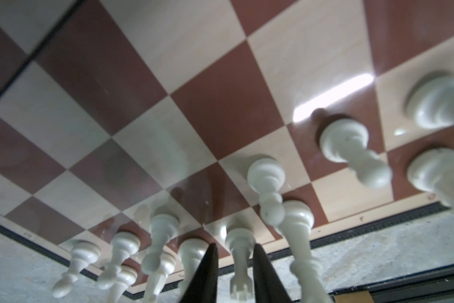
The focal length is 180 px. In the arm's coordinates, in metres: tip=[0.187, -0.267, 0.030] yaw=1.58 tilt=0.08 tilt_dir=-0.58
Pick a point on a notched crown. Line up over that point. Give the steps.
Notched crown: at (239, 250)
Where the gripper would land: (233, 252)
Offset right in the image ~ 0.003 m
Offset up in the image ~ 0.005 m
Image right, in the arm's axes = (cos(yaw), sin(yaw)) = (cos(1.58), sin(1.58)) = (-0.009, 1.000)
Image up, in the arm's axes = (-sin(yaw), cos(yaw)) = (-1.000, -0.009)
Move = offset right * image right + offset up * image up = 0.003 * (-0.009, 1.000) + 0.005 * (-1.000, -0.009) = (-0.005, 0.003) m
New position = tip + move = (0.187, -0.267) + (-0.005, 0.003) = (0.182, -0.264) m
Distance to move = sqrt((-0.005)**2 + 0.003**2) = 0.006 m
Lined up already (within 0.02 m)? 0.006 < 0.02, so yes
